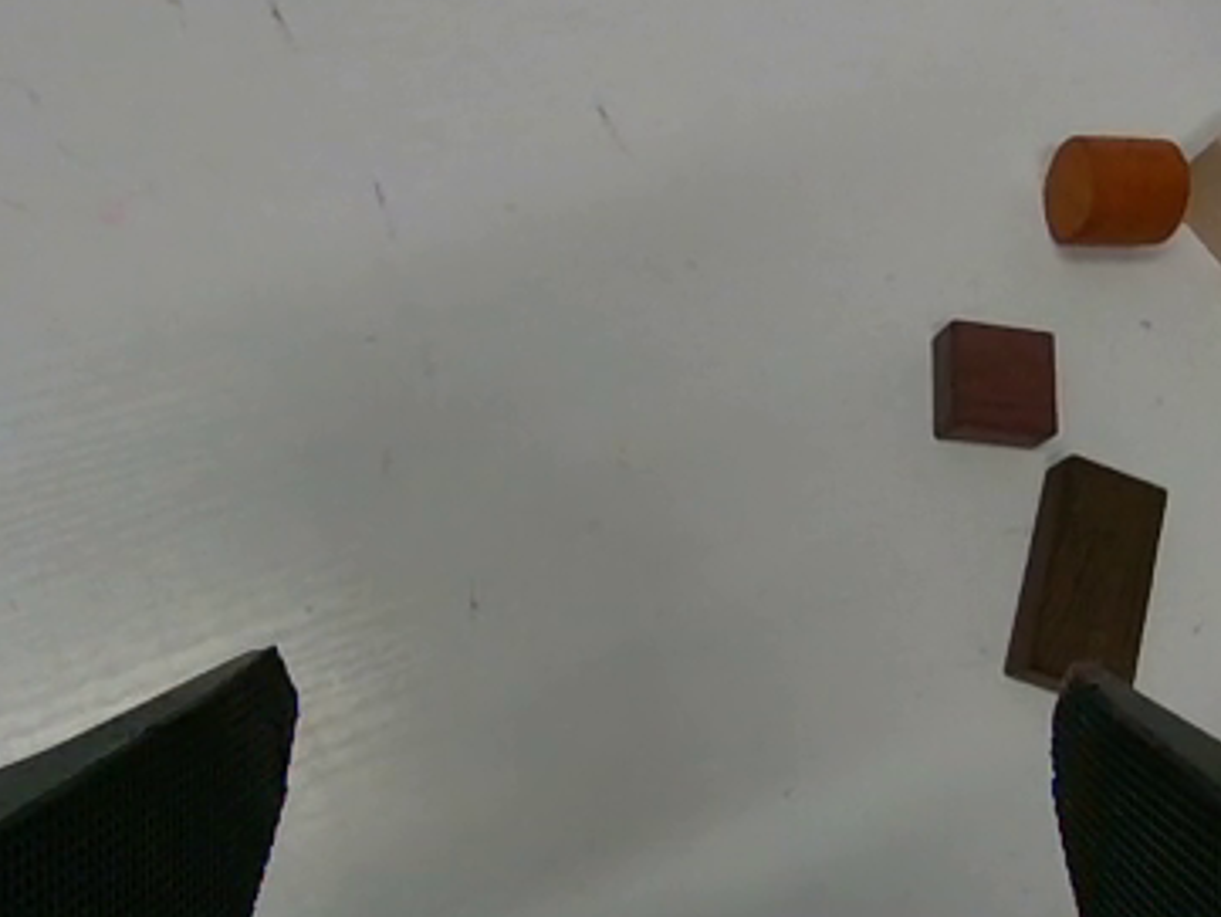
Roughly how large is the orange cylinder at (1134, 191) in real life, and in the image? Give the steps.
Actual span ≈ 3.8 cm
Opposite edges: (1046, 191), (1188, 191)
Apparent span = 1188 − 1046 = 142 px
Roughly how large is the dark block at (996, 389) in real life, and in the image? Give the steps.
Actual span ≈ 3.2 cm
Opposite edges: (996, 326), (996, 444)
Apparent span = 444 − 326 = 118 px
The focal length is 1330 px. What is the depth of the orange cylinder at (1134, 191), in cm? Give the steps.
Distance = focal length × actual span / apparent span = 1330 × 3.8 / 142 = 35.6 cm
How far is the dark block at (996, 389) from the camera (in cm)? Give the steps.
Distance = focal length × actual span / apparent span = 1330 × 3.2 / 118 = 36.1 cm
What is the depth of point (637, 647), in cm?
31.8
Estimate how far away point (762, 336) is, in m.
0.35
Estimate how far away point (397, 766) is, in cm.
29.8
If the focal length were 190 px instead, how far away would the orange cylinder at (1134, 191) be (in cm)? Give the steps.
Distance = focal length × actual span / apparent span = 190 × 3.8 / 142 = 5.1 cm
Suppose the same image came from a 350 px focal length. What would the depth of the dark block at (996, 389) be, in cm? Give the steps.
Distance = focal length × actual span / apparent span = 350 × 3.2 / 118 = 9.5 cm
